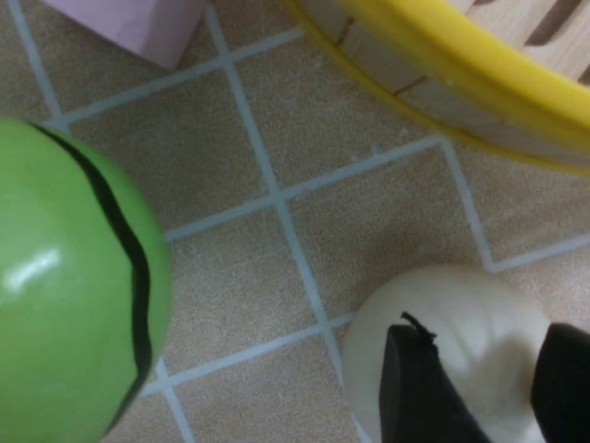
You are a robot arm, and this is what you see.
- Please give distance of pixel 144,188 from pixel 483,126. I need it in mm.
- Just about 89 mm.
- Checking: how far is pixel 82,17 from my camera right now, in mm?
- It's about 144 mm away.
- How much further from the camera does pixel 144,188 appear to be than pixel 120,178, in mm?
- My estimate is 42 mm.
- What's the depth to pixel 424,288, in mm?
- It's about 135 mm away.
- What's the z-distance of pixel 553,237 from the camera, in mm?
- Maybe 159 mm.
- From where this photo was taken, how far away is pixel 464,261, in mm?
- Depth: 158 mm.
